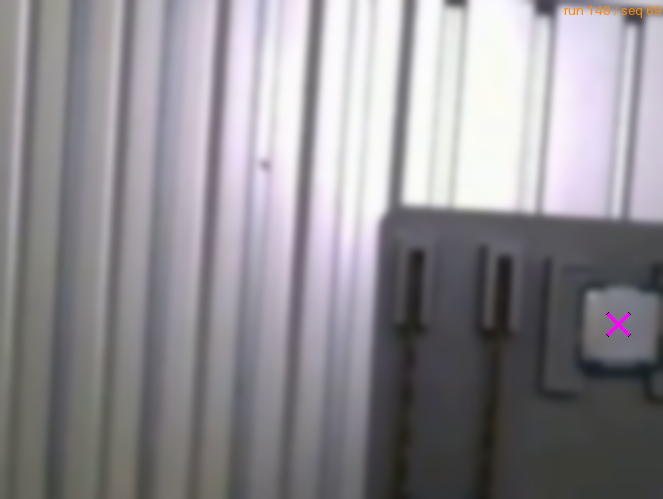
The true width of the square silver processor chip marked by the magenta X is 1.3 in.
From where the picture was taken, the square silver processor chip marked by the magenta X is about 13.7 in away.
